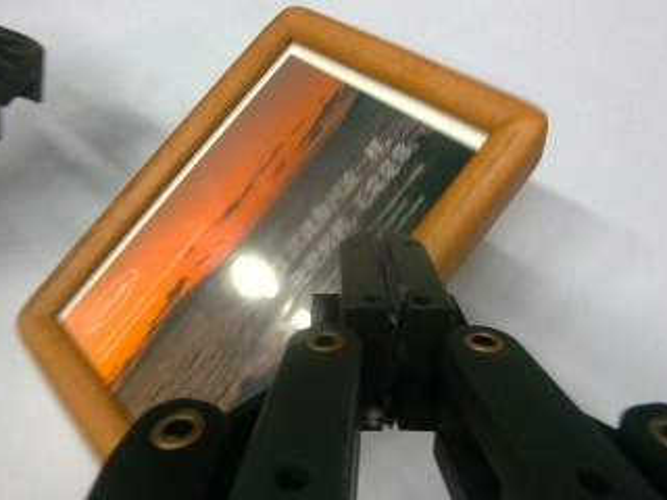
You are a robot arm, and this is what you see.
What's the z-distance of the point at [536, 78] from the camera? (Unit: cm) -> Estimated at 22.8 centimetres.
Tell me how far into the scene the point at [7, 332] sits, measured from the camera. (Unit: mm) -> 196 millimetres from the camera.
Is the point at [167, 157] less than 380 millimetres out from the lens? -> Yes.
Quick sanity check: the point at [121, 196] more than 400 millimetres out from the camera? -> No.
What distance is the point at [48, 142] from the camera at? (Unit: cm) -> The depth is 26.0 centimetres.
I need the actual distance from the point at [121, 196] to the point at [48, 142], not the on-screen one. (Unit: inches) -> Roughly 4.9 inches in a straight line.
